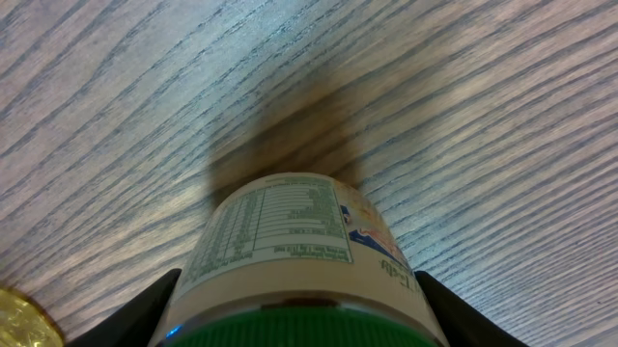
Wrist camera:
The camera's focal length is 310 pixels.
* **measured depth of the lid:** 5.4 cm
